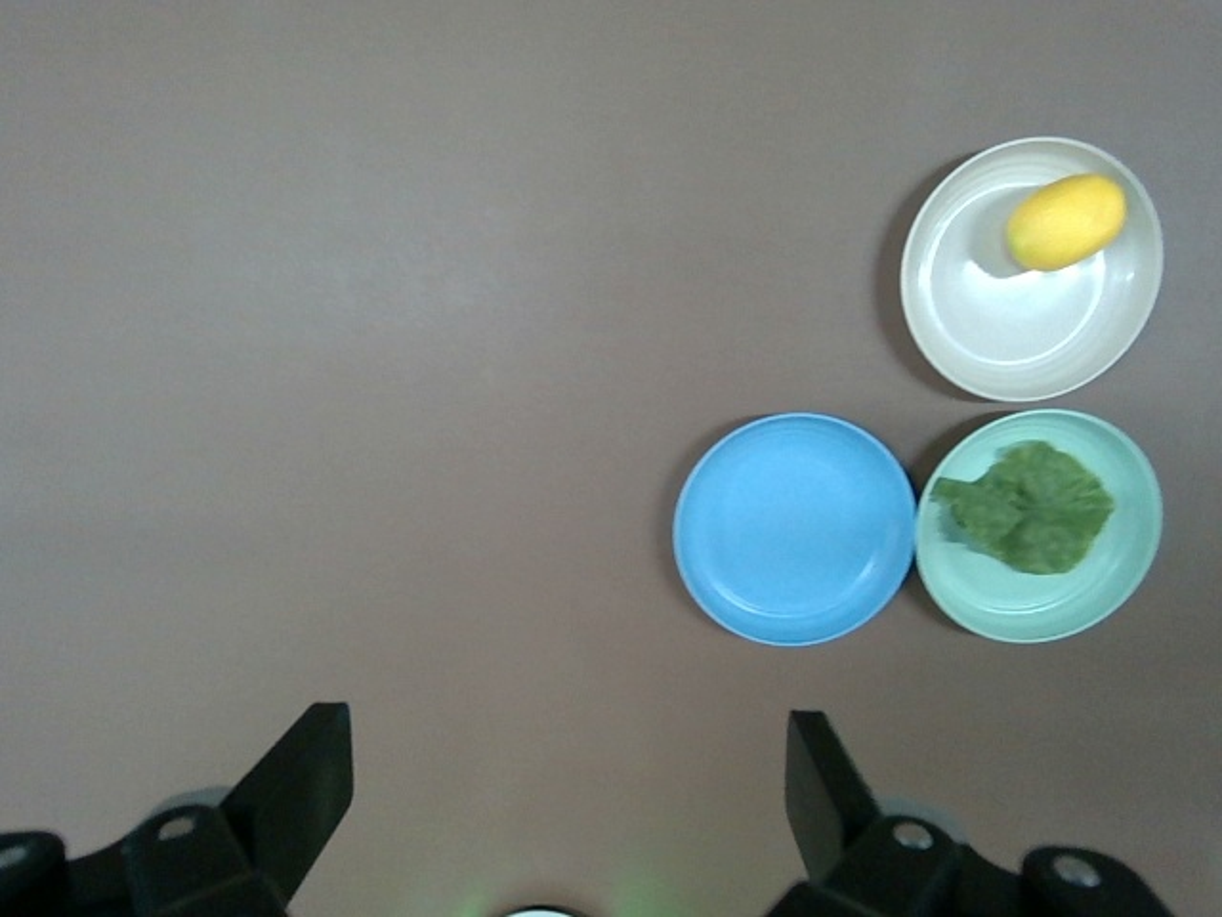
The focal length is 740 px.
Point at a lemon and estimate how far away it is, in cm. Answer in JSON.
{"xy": [1072, 218], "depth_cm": 51.9}
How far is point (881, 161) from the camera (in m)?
0.580
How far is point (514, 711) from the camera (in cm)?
67.1
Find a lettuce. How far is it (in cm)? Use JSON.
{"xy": [1037, 511], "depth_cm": 60.8}
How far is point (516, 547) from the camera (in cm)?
64.4
